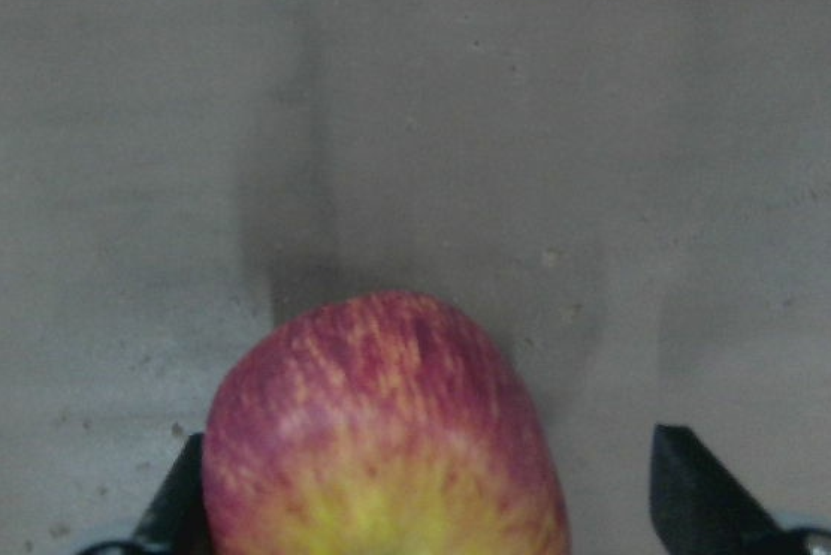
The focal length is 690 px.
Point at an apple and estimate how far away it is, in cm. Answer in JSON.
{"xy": [381, 434], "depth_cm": 10.5}
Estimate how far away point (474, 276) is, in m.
0.159
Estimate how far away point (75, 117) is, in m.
0.155
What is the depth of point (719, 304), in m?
0.159
